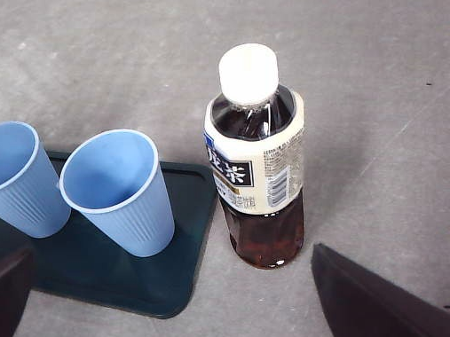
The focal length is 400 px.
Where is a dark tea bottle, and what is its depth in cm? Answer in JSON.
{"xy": [256, 119], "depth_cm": 22.3}
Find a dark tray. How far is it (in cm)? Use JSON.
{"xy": [82, 265], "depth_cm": 39.2}
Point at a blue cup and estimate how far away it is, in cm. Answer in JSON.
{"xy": [3, 169], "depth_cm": 40.5}
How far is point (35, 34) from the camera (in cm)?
67.6
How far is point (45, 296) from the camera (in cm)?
38.7
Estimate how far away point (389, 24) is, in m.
0.504
